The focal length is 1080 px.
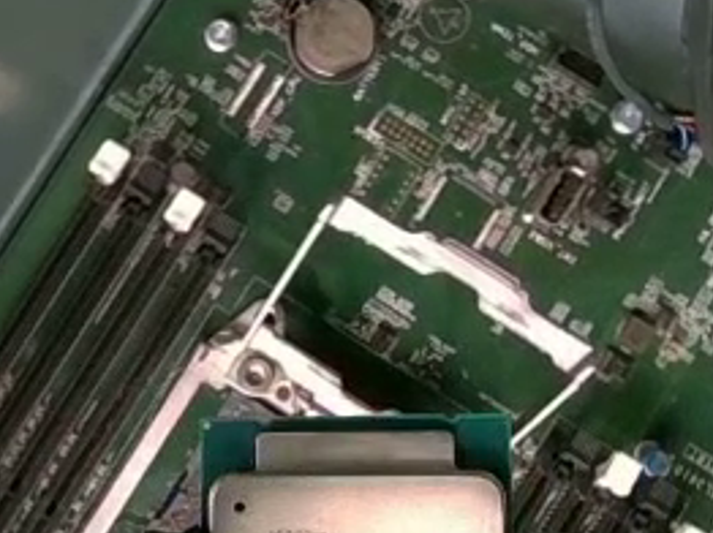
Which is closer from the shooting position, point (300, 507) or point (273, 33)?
point (300, 507)

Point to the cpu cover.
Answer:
(442, 267)

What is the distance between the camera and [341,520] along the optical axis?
153mm

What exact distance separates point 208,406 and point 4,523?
2.22 inches

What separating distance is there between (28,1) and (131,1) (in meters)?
0.064

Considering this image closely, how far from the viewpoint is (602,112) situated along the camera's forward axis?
0.264 m

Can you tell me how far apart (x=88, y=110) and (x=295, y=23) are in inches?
2.15

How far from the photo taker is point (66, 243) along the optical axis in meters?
0.256

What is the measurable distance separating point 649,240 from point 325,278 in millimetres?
79

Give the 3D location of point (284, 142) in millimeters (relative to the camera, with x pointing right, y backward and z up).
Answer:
(-18, -261, 30)

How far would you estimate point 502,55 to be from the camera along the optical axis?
263 mm

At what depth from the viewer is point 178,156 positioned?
0.260m

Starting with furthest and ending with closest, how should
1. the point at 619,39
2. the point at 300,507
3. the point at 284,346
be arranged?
1. the point at 619,39
2. the point at 284,346
3. the point at 300,507

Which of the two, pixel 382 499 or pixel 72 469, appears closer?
pixel 382 499

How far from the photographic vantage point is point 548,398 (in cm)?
26.6

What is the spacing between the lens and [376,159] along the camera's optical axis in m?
0.262

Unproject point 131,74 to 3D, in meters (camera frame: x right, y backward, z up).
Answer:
(-0.055, -0.259, 0.047)

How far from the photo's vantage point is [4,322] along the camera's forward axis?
26.0 cm
